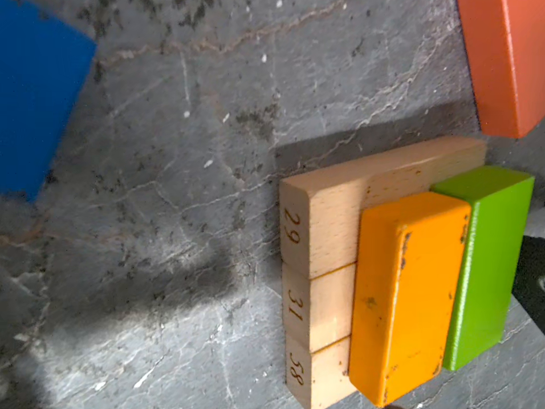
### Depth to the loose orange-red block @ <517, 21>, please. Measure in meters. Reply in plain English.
I'd estimate 0.130 metres.

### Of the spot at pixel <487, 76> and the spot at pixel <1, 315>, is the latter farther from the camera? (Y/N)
N.

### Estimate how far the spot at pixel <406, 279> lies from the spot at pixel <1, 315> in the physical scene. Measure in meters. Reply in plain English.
Straight line: 0.102 metres.

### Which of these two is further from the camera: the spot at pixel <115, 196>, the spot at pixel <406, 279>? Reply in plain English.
The spot at pixel <406, 279> is farther.

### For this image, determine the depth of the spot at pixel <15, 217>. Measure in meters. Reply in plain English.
Roughly 0.075 metres from the viewpoint.

